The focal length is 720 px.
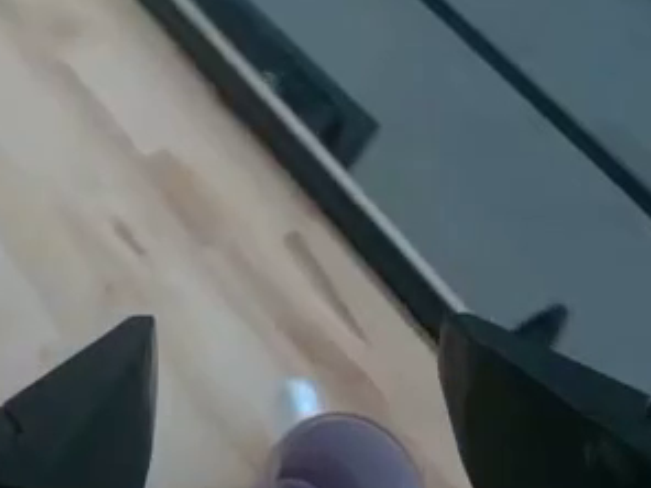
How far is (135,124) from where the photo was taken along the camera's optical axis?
1.868ft

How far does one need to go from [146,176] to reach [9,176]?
103 mm

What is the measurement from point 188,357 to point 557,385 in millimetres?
431

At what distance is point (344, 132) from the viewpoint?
100.1cm

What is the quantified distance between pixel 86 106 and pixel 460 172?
146.1 cm

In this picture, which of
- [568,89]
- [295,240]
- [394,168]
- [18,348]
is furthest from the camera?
[568,89]

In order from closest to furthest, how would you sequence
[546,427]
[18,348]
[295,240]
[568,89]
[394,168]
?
1. [546,427]
2. [18,348]
3. [295,240]
4. [394,168]
5. [568,89]

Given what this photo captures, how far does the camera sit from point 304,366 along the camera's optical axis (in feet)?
1.700

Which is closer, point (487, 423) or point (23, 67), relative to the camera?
point (487, 423)

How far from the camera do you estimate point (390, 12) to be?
2.163 m

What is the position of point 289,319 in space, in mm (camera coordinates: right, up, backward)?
(-29, -56, -532)

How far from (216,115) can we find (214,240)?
12.4 centimetres

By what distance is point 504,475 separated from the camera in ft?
0.298

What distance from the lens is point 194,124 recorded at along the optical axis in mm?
589

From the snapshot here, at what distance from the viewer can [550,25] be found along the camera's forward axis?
235.7 cm

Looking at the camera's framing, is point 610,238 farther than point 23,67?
Yes

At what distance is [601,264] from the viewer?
1904 mm

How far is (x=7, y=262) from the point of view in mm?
478

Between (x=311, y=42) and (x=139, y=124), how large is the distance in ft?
4.915

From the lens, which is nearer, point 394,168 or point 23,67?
point 23,67

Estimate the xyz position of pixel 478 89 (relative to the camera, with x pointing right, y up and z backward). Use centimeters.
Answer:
(42.9, 44.7, -210.3)

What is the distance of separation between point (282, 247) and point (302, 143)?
93 millimetres

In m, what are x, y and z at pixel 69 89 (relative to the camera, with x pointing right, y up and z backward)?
(-0.212, 0.128, -0.564)
